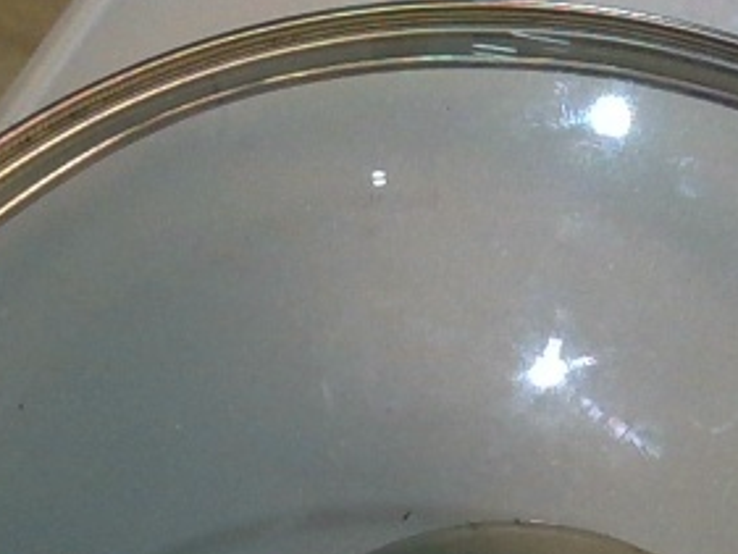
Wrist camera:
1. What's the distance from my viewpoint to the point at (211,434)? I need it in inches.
8.0 in
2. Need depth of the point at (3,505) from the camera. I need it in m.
0.192 m
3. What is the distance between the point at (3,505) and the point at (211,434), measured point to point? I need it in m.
0.040 m
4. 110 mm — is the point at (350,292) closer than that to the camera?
no
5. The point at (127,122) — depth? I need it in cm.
16.5 cm
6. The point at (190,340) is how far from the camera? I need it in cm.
19.8 cm
